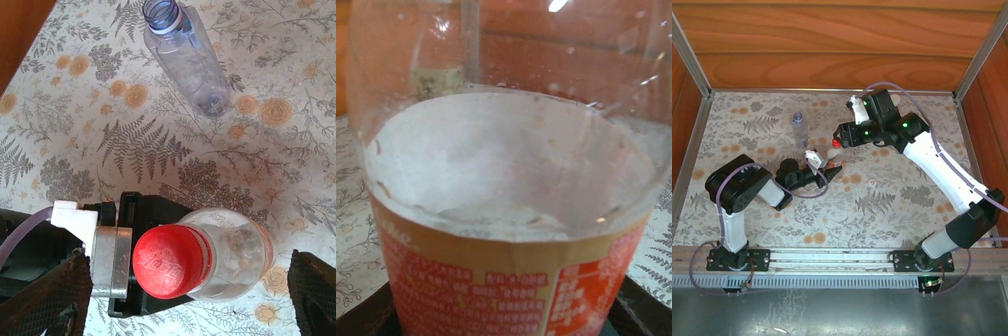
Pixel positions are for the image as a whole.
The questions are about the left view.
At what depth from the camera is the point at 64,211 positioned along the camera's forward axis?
7.60 inches

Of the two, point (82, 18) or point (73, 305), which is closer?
point (73, 305)

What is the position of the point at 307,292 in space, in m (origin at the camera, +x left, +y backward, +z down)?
(-0.039, -0.079, 0.035)

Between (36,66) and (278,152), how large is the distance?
1.602 ft

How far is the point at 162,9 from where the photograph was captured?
246 millimetres

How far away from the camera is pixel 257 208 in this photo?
348mm

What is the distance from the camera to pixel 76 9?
1.887ft

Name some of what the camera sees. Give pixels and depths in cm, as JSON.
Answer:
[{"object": "red cap", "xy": [168, 262], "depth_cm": 12.0}]

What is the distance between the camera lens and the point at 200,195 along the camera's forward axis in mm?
381

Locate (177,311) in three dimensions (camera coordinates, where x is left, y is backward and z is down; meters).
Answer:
(-0.012, -0.357, 0.177)

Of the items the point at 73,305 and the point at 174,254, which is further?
the point at 174,254

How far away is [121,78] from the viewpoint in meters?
0.486

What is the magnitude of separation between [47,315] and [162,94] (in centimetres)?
40.3

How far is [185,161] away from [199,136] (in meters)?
0.039

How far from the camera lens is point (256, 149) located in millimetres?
366

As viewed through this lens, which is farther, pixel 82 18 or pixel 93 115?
pixel 82 18

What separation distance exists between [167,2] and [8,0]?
516mm

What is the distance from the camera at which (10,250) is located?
0.187 meters
